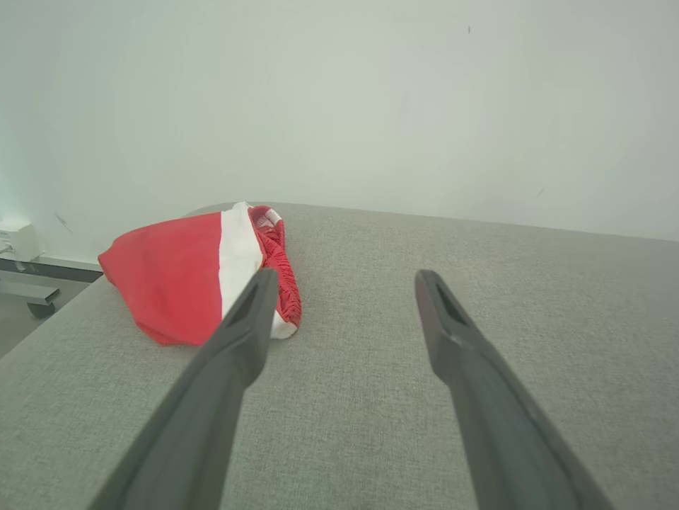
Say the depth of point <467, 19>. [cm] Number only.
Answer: 52.8
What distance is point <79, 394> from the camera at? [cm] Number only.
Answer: 22.1
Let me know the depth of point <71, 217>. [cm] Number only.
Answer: 79.0
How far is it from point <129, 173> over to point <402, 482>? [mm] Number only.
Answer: 782
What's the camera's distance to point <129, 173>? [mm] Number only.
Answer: 718
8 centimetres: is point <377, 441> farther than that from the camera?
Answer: Yes
